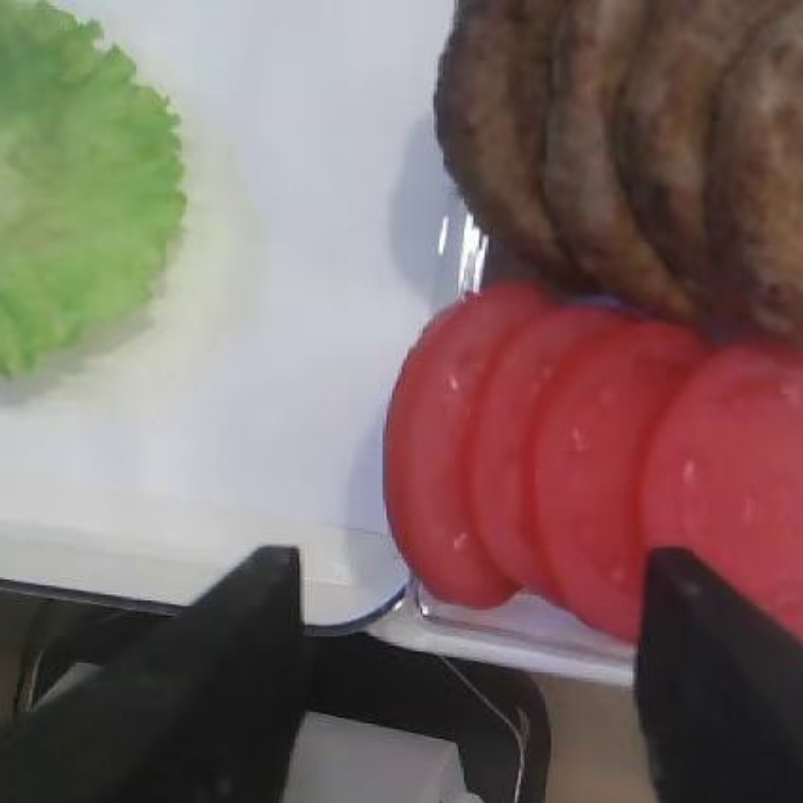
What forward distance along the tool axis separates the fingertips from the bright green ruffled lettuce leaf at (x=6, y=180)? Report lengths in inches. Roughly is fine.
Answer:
The bright green ruffled lettuce leaf at (x=6, y=180) is 7 in ahead.
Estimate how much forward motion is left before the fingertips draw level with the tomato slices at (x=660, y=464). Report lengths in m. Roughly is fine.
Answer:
Approx. 0.10 m.
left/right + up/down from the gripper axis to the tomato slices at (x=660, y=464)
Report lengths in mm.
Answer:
The sideways and vertical offset from the gripper's axis to the tomato slices at (x=660, y=464) is 47 mm right and 24 mm down.
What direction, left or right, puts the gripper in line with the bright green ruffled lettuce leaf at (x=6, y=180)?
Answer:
It's left for the bright green ruffled lettuce leaf at (x=6, y=180).
